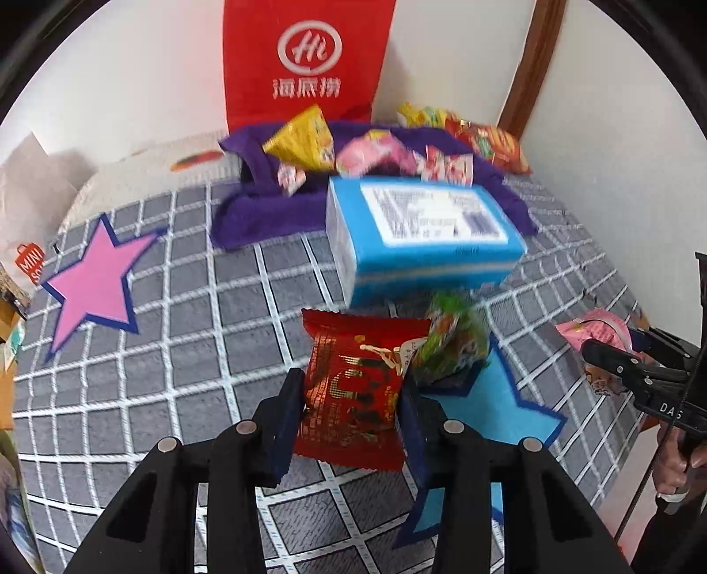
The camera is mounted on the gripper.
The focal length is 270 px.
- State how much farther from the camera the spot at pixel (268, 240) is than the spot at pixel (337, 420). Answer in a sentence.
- The distance from the camera to the spot at pixel (268, 240) minus the distance to the spot at pixel (337, 420) comes out to 126 millimetres.
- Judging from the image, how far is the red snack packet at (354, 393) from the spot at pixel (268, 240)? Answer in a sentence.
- The distance from the red snack packet at (354, 393) to the spot at pixel (268, 240) is 171 millimetres.
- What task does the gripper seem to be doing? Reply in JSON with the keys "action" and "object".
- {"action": "picking up or moving", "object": "snack packet"}
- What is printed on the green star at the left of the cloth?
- The star on the left isn't green; it is pink with a dark blue border, and it looks plain.
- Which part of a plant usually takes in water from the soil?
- The roots usually take in water from the soil.
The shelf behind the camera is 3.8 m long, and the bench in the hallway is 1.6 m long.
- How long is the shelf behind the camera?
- 3.8 m
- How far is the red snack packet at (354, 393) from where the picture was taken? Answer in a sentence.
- The z-distance from the camera to the red snack packet at (354, 393) is 102 millimetres.
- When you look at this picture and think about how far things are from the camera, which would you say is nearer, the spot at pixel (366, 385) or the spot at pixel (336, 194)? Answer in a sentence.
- Of the spot at pixel (336, 194) and the spot at pixel (366, 385), the one nearer the lens is the spot at pixel (366, 385).
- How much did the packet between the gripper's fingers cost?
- Can't tell from the photo.
